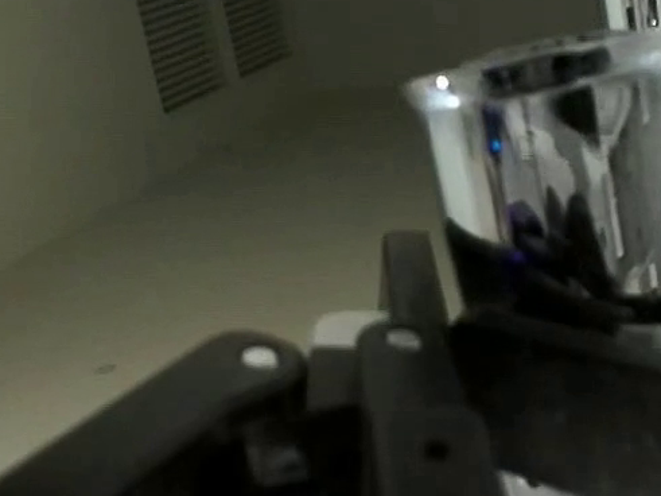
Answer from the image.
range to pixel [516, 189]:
141 millimetres
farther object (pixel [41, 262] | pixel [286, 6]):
pixel [286, 6]
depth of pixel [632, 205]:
138 millimetres
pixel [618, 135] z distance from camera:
135 millimetres
